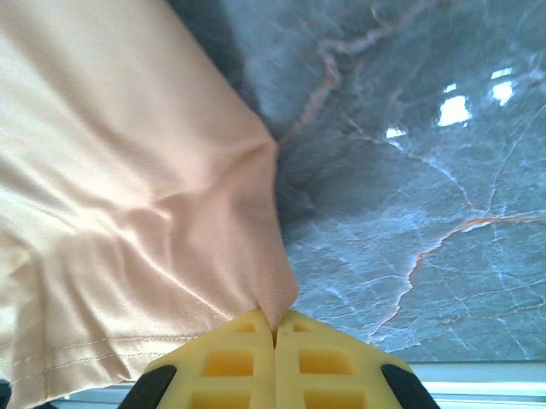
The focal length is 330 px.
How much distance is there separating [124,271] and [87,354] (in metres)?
0.063

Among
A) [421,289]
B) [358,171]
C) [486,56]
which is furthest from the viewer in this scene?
[421,289]

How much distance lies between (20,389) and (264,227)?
171 millimetres

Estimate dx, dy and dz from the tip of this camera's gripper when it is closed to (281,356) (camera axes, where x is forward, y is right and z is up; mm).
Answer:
(-27, 1, 4)

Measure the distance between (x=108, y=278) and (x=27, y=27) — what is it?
3.75 inches

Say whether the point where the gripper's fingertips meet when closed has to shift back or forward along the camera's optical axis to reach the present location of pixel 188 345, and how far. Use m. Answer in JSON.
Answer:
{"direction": "back", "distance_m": 0.023}

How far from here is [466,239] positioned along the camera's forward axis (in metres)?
0.105

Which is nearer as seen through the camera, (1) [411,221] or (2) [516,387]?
(1) [411,221]

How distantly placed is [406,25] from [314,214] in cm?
6.0

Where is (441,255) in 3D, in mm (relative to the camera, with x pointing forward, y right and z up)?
(111, 55, -18)

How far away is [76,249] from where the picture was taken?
0.141 m

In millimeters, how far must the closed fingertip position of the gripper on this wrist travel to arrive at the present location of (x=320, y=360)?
24

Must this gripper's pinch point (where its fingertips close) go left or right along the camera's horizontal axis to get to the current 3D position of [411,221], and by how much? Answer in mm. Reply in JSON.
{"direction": "right", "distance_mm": 42}

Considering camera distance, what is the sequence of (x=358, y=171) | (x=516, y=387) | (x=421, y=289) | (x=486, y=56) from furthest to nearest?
(x=516, y=387) → (x=421, y=289) → (x=358, y=171) → (x=486, y=56)

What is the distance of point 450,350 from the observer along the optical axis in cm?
14.3

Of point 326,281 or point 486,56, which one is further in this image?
point 326,281

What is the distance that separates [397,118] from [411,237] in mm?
42

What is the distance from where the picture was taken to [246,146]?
0.097 m

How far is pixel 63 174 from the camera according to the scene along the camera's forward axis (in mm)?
118

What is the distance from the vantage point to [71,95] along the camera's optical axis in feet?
0.319

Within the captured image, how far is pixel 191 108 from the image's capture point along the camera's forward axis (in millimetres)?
92

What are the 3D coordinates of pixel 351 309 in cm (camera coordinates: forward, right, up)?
(13.9, 3.1, -4.5)

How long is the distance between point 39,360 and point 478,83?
0.223 meters

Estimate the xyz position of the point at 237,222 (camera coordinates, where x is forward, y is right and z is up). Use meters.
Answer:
(0.102, -0.012, -0.006)

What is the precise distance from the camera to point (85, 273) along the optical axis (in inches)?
5.71

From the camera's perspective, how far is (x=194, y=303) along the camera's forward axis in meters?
0.134
